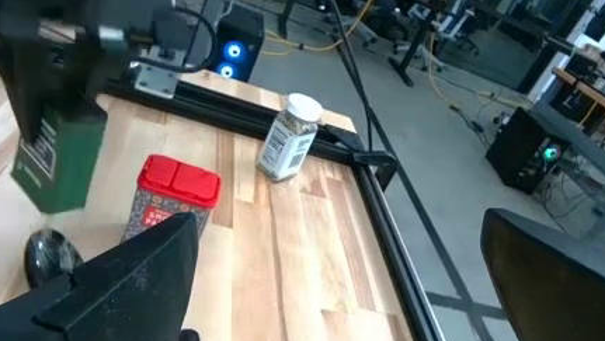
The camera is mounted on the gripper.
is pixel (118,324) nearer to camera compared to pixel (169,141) yes
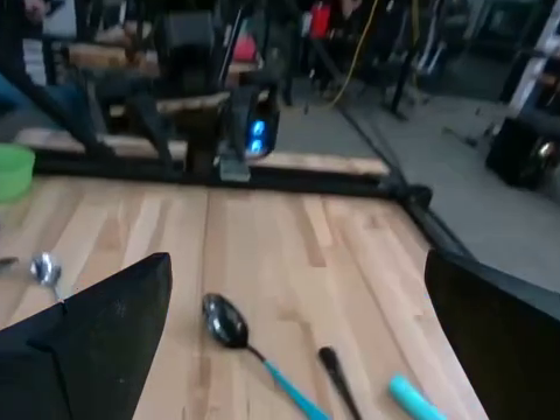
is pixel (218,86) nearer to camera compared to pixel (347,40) yes
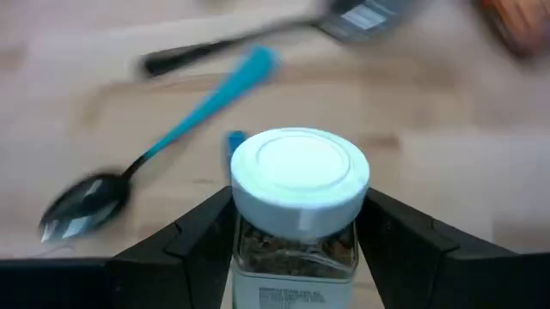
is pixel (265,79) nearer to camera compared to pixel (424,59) no
